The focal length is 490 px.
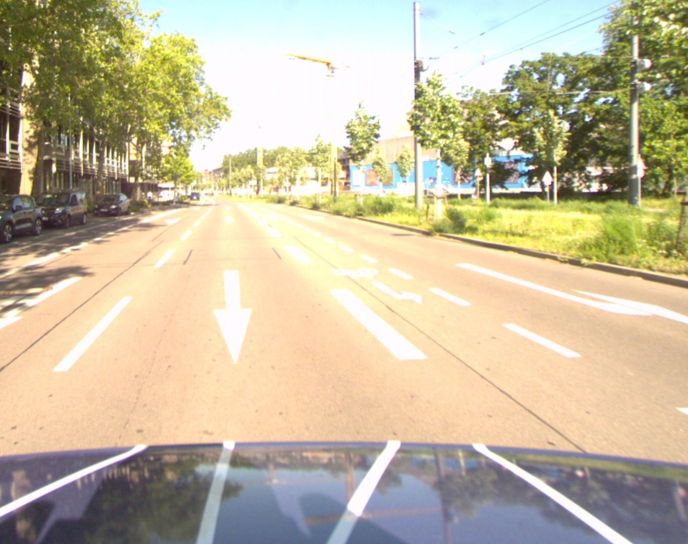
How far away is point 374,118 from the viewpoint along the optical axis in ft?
90.4

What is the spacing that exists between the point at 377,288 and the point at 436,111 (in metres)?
12.1

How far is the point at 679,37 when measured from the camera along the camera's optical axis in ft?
28.7

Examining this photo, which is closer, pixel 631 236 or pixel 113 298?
pixel 113 298

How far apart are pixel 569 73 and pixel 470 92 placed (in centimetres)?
979

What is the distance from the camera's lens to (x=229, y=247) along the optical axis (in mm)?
14138

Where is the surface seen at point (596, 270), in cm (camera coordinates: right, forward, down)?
(401, 950, -11)

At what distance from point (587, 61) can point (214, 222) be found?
1833 inches

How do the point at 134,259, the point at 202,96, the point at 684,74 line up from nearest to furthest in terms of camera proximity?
1. the point at 684,74
2. the point at 134,259
3. the point at 202,96

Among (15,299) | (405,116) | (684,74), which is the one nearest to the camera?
(15,299)

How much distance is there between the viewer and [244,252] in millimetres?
12920

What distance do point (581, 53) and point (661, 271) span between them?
55.4 meters

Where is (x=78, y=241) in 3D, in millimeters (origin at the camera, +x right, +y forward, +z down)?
(-9384, 15663, -950)

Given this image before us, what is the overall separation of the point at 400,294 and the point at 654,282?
365 centimetres

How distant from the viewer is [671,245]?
1056cm

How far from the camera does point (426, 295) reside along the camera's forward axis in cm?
789

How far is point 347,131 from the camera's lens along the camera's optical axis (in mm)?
28052

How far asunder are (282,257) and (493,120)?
53.7 metres

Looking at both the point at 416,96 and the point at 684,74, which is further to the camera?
the point at 416,96

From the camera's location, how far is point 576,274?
975 centimetres

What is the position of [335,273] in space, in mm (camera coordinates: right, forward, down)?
(-273, 9747, 5)

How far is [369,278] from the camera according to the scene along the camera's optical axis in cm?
928

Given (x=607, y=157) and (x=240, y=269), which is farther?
(x=607, y=157)
